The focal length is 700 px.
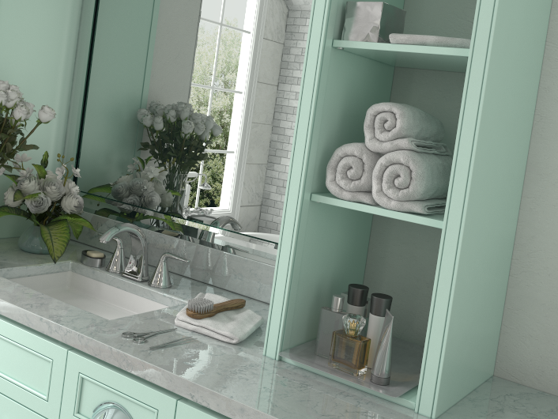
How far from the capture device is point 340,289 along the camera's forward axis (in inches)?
83.8

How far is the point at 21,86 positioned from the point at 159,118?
1.90 ft

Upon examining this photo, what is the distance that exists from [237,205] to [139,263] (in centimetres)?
40

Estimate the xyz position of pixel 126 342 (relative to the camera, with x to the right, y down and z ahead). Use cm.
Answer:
(-40, 35, 189)

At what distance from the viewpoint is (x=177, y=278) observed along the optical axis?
262 centimetres

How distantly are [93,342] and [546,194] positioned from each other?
128 cm

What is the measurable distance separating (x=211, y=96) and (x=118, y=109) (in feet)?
1.62

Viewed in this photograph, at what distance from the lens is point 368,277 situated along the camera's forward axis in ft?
7.34

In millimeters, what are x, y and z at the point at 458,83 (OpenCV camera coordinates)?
(532, -374, 2044)

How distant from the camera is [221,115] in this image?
2.55 m

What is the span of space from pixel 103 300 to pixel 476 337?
4.49 ft

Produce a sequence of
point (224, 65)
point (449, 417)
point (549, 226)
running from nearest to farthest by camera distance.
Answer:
point (449, 417)
point (549, 226)
point (224, 65)

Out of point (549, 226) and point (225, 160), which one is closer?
point (549, 226)

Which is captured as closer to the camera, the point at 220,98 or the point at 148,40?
the point at 220,98

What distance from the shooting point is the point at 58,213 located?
2.74 metres

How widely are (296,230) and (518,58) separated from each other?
2.35 feet

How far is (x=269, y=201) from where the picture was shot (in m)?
2.44

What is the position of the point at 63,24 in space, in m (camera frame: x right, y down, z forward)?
(-0.90, -0.77, 2.89)

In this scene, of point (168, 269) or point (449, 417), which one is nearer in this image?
point (449, 417)

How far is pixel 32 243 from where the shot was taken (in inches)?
106

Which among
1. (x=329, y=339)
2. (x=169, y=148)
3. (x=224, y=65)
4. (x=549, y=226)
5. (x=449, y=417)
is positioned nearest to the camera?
(x=449, y=417)

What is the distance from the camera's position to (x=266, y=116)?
2437 millimetres

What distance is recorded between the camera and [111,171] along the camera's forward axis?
2885mm
